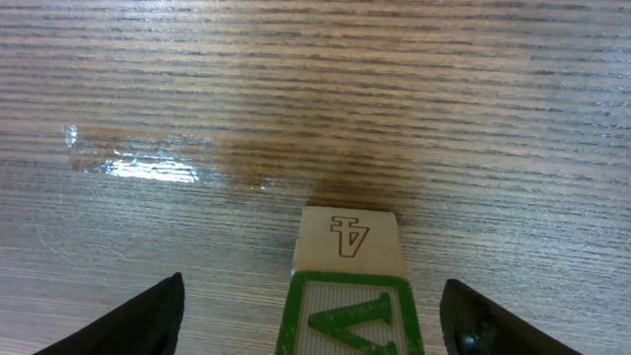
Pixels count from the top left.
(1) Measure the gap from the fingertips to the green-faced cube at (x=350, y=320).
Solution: It's 1 in.
